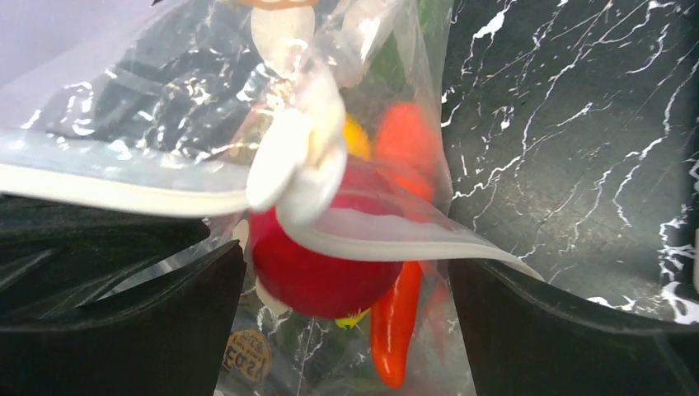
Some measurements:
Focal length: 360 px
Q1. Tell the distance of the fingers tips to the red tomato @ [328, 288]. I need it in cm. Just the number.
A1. 1.9

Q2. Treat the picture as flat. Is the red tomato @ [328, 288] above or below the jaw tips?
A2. below

